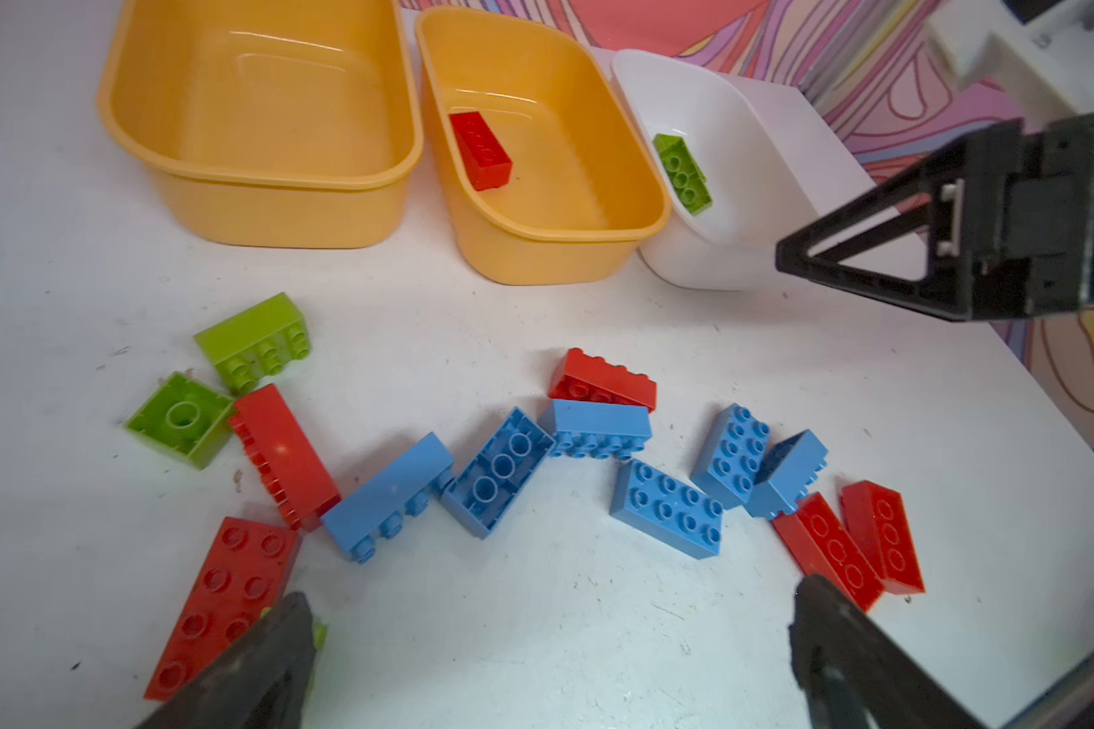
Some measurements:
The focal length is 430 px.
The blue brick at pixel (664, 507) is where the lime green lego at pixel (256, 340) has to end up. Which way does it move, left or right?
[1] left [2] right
2

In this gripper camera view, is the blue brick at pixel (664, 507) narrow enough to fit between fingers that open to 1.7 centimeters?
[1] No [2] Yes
1

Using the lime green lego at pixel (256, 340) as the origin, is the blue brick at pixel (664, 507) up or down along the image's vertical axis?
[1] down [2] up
1

